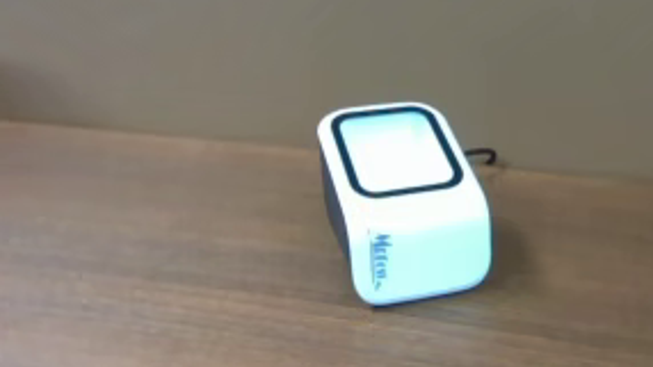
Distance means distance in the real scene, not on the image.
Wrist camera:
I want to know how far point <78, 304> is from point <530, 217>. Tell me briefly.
About 31.2 centimeters, straight-line.

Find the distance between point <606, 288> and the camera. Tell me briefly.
Approximately 45.0 centimeters.

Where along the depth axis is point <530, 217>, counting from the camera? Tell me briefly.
Estimated at 53.9 centimeters.

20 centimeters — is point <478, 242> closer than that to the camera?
no

